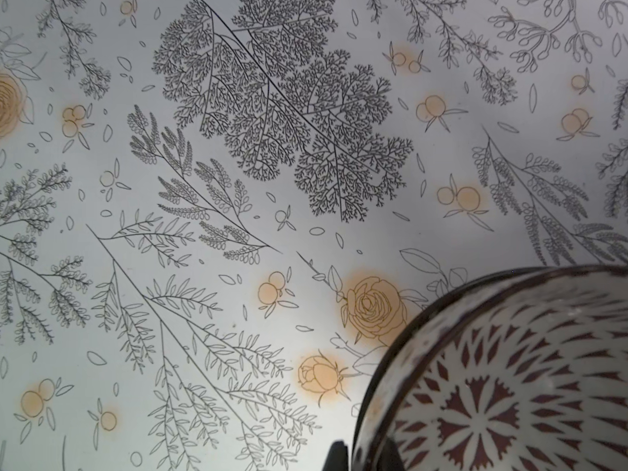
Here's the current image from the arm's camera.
Measured from the camera, the closer of the brown-and-white patterned bowl @ 552,422 and the spot at pixel 452,284 is the brown-and-white patterned bowl @ 552,422.
The spot at pixel 59,161 is at a depth of 21 centimeters.
The spot at pixel 414,296 appears at a camera distance of 15 centimeters.
